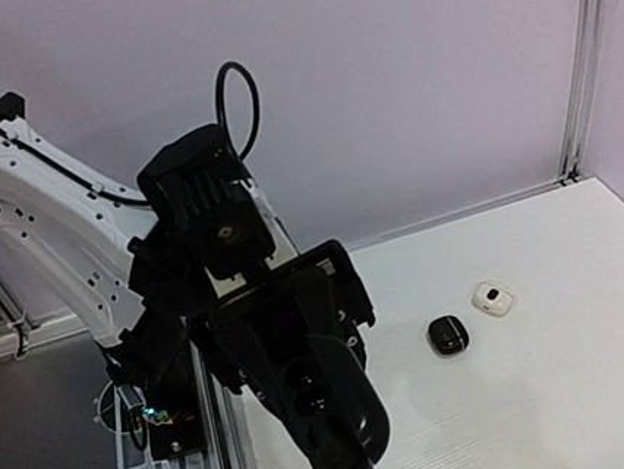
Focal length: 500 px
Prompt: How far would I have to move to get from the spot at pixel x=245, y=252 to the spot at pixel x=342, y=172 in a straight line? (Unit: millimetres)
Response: About 529 millimetres apart.

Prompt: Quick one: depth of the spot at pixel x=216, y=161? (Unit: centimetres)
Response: Looks like 30.8 centimetres.

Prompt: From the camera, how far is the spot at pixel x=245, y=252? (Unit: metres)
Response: Roughly 0.241 metres.

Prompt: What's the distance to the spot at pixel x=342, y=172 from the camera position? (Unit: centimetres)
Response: Maybe 75.4 centimetres.

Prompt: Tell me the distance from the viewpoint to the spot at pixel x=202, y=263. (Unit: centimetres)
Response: Looks like 23.4 centimetres.

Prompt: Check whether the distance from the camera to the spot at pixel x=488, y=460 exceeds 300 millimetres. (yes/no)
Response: Yes

